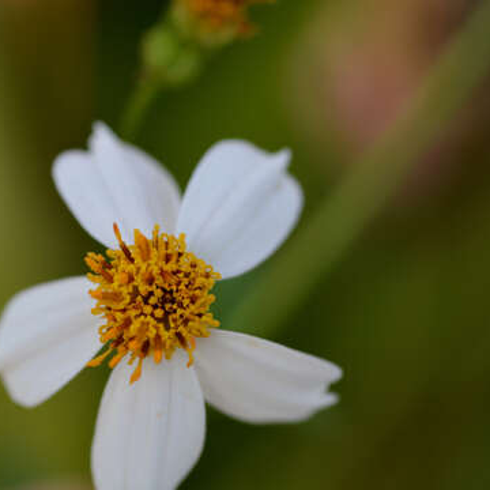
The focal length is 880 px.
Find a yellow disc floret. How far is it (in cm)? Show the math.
Position in the image: (151, 298)
Edges: (134, 381), (165, 233)
Size in the image = √((165 − 134)² + (381 − 233)²) = 151 px
Actual size ≈ 1.1 cm
Distance = focal length × actual size / size in the image = 880 × 1.1 / 151 = 6.4 cm
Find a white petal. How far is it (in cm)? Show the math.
Position in the image: (262, 379)
Edges: (195, 362), (336, 398)
Size in the image = √((336 − 195)² + (398 − 362)²) = 146 px
Actual size ≈ 1.0 cm
Distance = focal length × actual size / size in the image = 880 × 1.0 / 146 = 6.0 cm
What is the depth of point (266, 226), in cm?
6.9
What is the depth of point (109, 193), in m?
0.070
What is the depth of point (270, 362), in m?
0.062
